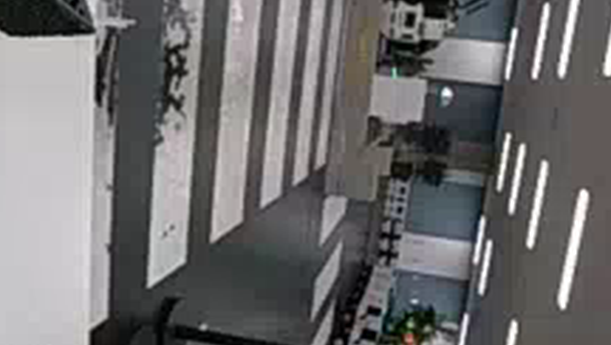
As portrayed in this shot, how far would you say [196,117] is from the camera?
2888 mm

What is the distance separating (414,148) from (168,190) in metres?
9.194

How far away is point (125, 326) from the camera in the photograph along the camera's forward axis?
246.8 cm

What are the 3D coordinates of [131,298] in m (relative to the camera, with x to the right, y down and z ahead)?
(-0.708, 0.515, 2.490)

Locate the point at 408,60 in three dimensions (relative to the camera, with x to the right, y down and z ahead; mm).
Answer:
(1659, -1788, 9903)

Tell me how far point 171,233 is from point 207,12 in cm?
102.5

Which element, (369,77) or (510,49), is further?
(510,49)

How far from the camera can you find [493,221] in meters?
10.832

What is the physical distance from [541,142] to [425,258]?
3.507 metres

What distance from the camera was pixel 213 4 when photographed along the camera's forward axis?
290.8 centimetres

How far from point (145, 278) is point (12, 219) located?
84.86 inches

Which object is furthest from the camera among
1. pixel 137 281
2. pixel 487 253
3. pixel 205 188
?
pixel 487 253

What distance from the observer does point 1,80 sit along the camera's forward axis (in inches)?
19.58

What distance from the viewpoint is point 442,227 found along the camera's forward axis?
11.487 meters

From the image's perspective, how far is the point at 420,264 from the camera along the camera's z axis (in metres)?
11.550

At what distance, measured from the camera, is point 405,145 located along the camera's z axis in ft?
37.786

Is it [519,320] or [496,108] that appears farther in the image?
[496,108]

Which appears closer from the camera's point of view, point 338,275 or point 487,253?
point 338,275

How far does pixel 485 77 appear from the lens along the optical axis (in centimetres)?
1120.3

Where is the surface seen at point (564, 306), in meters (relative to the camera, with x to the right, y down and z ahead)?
(2.669, 1.389, 6.231)

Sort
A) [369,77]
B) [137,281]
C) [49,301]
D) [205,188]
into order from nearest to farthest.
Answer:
[49,301] → [137,281] → [205,188] → [369,77]

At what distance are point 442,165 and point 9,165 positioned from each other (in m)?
11.209

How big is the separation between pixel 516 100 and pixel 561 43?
213.4 cm
